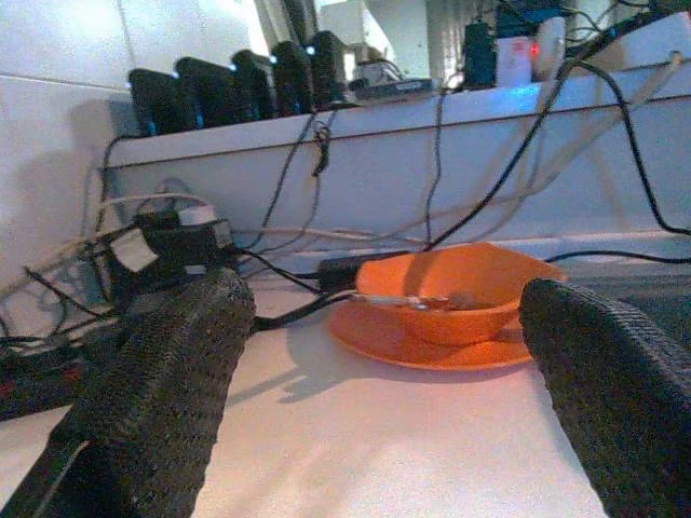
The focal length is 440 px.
Q1. What distance separates the spot at pixel (612,348) from the camera, in m? Number only.
A1. 0.068

Q2. What distance separates the spot at pixel (585,69) from the camera, in m? Number only.
A2. 0.500

Q3. What distance separates the spot at pixel (407,408) from the camera, in m? Number only.
A3. 0.338

